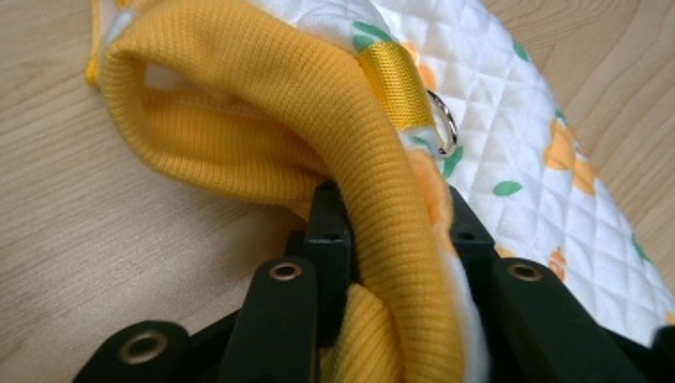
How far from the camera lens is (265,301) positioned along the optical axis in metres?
0.064

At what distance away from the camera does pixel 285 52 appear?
0.078 metres

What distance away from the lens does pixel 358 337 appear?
71 millimetres

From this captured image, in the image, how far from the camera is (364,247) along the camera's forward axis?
0.077m

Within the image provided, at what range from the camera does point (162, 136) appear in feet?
0.305

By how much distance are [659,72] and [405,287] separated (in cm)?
21.4

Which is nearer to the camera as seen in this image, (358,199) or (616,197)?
(358,199)

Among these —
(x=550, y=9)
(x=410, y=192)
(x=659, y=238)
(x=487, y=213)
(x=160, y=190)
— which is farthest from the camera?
(x=550, y=9)

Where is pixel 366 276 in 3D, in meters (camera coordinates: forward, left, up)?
(0.077, -0.006, -0.017)

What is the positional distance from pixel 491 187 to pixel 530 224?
0.050 feet

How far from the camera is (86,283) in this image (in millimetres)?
118

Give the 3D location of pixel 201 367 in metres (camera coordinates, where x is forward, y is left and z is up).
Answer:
(0.064, 0.022, -0.029)

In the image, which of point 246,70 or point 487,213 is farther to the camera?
point 487,213

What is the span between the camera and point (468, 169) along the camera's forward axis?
11.9 centimetres

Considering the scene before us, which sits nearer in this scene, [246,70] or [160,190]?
[246,70]

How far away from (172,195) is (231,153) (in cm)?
4.8

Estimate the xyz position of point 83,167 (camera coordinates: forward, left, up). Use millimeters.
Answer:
(132, 86, 8)

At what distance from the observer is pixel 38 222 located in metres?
0.123

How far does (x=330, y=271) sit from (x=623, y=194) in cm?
14.8

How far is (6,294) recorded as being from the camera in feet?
0.372

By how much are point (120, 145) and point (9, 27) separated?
7.0cm

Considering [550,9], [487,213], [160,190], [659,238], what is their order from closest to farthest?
1. [487,213]
2. [160,190]
3. [659,238]
4. [550,9]

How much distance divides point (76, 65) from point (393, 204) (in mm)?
142
